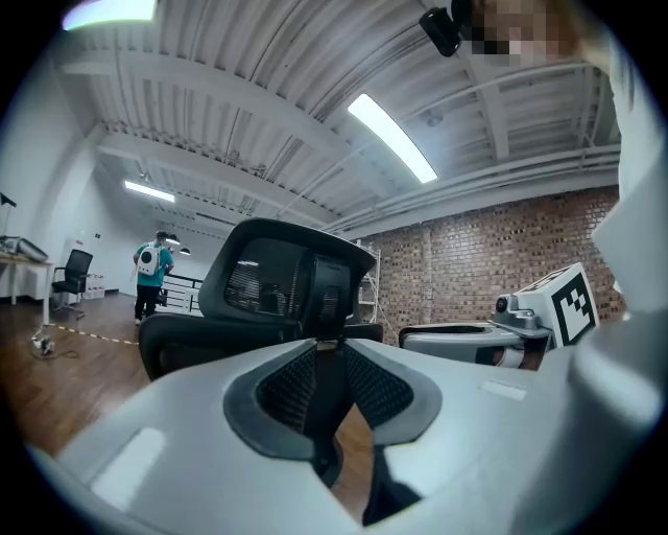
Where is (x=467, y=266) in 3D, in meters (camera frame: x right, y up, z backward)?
(1.844, -0.046, -1.817)

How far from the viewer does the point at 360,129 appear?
159.1cm

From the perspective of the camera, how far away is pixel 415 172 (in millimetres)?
1471

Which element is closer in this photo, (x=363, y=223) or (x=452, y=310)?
(x=452, y=310)

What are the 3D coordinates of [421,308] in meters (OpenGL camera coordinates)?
(1.332, -0.697, -2.203)

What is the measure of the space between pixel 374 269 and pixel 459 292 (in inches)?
60.91

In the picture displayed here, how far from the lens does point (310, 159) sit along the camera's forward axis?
2195 millimetres

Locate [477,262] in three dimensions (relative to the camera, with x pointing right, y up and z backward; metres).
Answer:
(1.947, 0.012, -1.715)

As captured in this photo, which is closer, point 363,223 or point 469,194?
point 469,194

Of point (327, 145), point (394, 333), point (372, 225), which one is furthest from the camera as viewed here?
point (372, 225)

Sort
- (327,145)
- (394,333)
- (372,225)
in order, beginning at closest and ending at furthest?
(327,145)
(394,333)
(372,225)

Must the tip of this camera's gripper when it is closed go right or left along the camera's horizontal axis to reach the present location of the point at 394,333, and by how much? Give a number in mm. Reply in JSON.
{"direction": "right", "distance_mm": 993}

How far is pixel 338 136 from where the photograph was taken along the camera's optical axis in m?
1.724

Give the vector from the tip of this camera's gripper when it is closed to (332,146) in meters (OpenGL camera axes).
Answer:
(-0.036, 1.464, -1.534)

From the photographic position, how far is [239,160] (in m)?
2.177

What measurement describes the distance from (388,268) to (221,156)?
3.586 m

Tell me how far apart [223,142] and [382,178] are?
8.531ft

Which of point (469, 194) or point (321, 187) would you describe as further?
point (321, 187)

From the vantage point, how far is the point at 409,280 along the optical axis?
8.080ft

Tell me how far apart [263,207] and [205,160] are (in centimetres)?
185.7

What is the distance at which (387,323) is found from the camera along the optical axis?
2.578m

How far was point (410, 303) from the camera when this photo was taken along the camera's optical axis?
2354mm

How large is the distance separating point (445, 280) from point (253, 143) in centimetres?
350.2

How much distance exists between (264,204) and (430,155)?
11.819 ft

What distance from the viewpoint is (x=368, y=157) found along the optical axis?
6.687ft

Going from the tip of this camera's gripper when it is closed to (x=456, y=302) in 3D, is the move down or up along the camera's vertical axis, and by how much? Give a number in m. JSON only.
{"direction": "down", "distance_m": 0.486}

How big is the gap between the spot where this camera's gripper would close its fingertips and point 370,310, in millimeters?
3004
